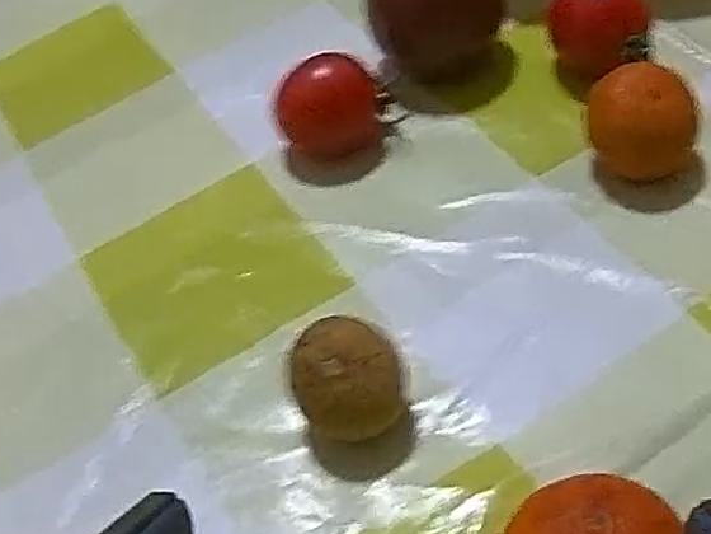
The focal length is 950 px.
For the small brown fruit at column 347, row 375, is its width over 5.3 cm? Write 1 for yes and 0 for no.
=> 0
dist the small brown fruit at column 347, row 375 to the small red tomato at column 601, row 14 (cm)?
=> The vector from the small brown fruit at column 347, row 375 to the small red tomato at column 601, row 14 has a length of 12.9 cm.
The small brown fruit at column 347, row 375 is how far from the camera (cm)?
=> From the viewpoint of this photo, the small brown fruit at column 347, row 375 is 18.9 cm away.
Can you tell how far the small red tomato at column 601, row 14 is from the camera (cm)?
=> Measured from the camera, the small red tomato at column 601, row 14 is 25.2 cm away.
